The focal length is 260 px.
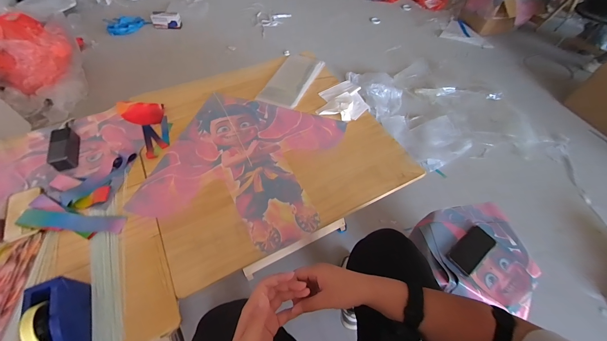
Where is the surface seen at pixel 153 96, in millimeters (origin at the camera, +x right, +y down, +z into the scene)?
(-589, -290, 1032)

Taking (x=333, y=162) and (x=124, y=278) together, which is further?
(x=333, y=162)

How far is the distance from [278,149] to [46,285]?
0.62m

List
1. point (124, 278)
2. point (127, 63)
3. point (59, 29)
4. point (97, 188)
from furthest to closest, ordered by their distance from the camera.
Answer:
point (127, 63) → point (59, 29) → point (97, 188) → point (124, 278)

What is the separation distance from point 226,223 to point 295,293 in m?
0.35

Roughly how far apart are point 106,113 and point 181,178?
0.42 m

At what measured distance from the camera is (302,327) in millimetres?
1008

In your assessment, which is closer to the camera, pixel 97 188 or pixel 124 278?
pixel 124 278

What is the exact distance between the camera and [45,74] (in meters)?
1.50

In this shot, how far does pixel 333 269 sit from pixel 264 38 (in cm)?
209.4

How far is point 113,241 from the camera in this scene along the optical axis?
66.1 centimetres

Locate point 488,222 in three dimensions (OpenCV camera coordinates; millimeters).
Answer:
(570, 161, 811)

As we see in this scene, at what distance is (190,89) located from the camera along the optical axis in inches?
43.45

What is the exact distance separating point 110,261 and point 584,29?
232.5 centimetres

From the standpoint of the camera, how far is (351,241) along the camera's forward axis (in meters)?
1.20

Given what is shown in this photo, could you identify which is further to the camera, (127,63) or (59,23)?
(127,63)

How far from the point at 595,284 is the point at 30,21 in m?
3.02

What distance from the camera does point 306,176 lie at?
0.82 m

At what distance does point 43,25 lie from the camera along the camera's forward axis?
1529mm

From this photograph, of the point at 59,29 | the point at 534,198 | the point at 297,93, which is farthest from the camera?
the point at 59,29

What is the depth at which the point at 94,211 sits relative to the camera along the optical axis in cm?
69.4

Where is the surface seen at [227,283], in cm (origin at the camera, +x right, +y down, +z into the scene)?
(-30.9, 45.9, 107.1)

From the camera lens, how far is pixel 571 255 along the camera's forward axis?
45.50 inches
